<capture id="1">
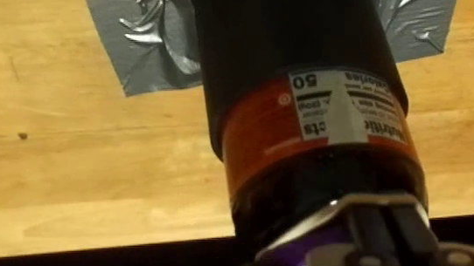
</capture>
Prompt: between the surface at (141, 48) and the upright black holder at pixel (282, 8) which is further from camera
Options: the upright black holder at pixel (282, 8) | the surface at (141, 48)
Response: the surface at (141, 48)

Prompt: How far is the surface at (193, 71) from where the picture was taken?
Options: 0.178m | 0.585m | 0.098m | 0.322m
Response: 0.322m

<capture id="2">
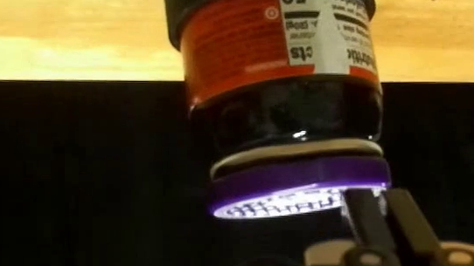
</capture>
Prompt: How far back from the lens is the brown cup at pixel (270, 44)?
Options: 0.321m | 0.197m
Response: 0.197m

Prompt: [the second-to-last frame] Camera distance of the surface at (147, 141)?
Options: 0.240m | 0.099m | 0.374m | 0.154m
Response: 0.374m

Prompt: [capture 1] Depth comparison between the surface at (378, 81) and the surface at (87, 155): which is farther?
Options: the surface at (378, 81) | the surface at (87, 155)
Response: the surface at (87, 155)

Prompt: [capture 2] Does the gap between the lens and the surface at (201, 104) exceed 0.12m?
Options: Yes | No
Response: Yes

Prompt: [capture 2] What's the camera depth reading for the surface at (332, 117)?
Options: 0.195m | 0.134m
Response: 0.195m

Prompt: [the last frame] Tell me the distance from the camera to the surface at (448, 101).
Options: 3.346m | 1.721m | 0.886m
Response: 0.886m

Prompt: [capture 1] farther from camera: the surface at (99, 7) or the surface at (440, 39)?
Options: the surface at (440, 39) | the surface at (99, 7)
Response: the surface at (440, 39)

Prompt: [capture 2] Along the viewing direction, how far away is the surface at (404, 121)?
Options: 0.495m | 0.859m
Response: 0.859m

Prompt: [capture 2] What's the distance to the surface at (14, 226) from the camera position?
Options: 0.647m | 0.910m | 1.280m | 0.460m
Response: 0.647m

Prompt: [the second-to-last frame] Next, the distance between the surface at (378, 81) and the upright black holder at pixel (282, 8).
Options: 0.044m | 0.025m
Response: 0.044m

